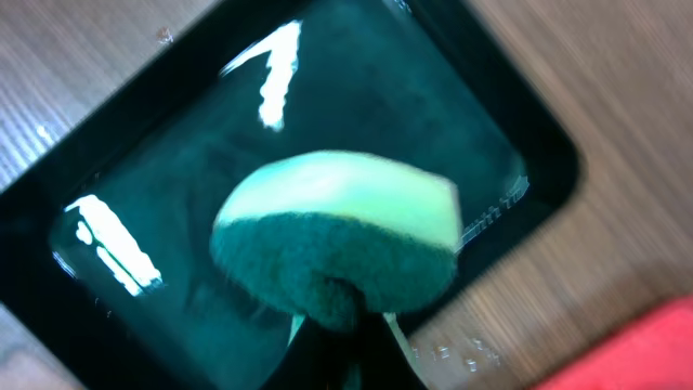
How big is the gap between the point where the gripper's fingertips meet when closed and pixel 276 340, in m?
0.140

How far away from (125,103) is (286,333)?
0.157 meters

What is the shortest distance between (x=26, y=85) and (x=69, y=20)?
45mm

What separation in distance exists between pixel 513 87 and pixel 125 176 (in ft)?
0.729

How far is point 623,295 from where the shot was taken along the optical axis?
0.737 ft

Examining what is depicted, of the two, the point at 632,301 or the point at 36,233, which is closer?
the point at 36,233

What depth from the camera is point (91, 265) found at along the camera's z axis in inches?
8.21

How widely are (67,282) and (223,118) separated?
133mm

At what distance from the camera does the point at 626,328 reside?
22.6 centimetres

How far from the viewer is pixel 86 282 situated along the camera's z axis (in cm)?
20.9

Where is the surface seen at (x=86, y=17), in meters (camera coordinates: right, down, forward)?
(-0.151, -0.103, 0.201)

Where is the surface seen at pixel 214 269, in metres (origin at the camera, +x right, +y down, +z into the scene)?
(-0.080, 0.044, 0.212)

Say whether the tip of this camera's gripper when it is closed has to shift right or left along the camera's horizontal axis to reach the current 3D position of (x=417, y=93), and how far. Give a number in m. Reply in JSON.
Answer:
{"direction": "right", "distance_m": 0.042}

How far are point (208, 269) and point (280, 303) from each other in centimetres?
14.4

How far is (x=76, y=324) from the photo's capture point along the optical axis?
0.195 m

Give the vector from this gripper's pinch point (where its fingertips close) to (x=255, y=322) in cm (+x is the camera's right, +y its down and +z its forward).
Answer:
(-5.6, 4.4, 12.0)

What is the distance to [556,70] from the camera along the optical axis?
0.699 ft

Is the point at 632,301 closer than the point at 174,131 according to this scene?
No

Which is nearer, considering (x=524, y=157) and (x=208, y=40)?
(x=208, y=40)

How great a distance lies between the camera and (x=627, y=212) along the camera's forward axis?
0.221 m

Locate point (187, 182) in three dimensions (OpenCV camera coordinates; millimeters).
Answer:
(-95, -8, 207)

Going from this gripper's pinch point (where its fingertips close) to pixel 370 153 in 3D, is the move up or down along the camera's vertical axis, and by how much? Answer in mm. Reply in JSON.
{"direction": "up", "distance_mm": 59}

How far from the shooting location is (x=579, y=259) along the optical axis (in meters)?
0.222

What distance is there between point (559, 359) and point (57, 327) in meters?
0.296

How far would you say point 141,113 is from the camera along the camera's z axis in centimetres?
19.2
